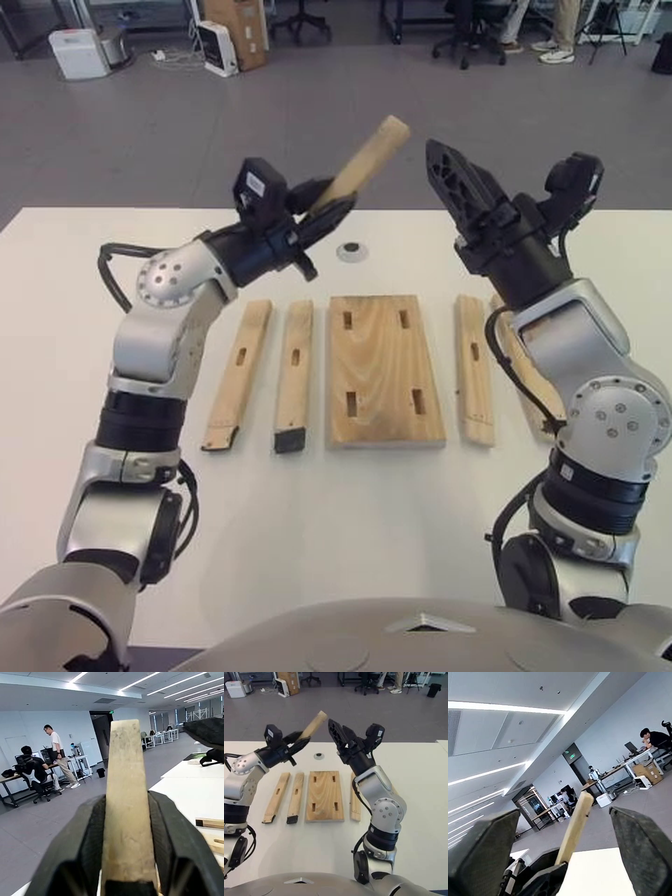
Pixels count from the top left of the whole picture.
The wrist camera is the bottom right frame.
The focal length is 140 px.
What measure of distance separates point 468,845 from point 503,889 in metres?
0.159

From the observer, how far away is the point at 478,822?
0.070 m

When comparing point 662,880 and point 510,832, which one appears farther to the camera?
point 510,832

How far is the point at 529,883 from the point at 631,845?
149mm

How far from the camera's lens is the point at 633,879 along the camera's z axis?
6.6 centimetres

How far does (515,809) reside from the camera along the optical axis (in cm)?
9.6

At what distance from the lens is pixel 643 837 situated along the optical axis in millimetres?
59

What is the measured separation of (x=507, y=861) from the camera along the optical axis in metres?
0.081

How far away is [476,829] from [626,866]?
80 millimetres

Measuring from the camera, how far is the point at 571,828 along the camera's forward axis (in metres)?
0.175

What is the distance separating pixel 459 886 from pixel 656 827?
82 millimetres

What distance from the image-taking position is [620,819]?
3.11 inches

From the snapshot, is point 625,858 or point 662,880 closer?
point 662,880

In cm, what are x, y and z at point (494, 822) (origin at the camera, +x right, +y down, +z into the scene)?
(-3.2, 1.9, 7.1)

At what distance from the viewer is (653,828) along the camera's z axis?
0.197 ft

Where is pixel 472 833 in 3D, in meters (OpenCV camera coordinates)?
(-0.039, 0.022, 0.064)
